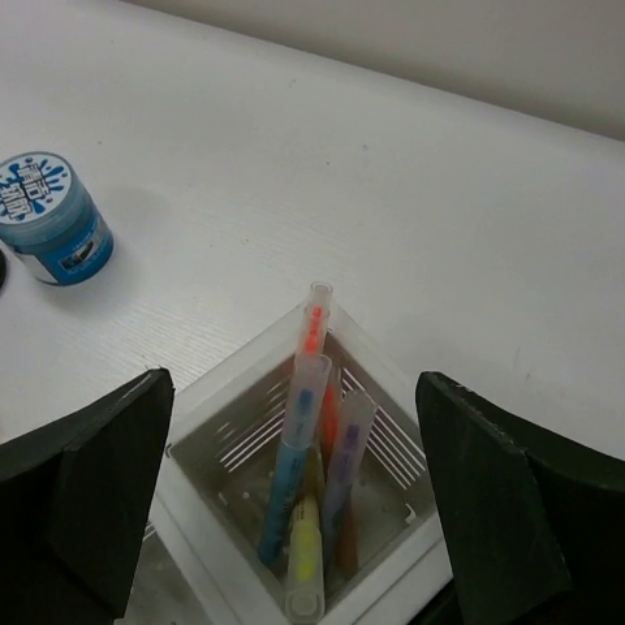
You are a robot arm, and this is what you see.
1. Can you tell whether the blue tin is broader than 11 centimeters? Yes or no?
no
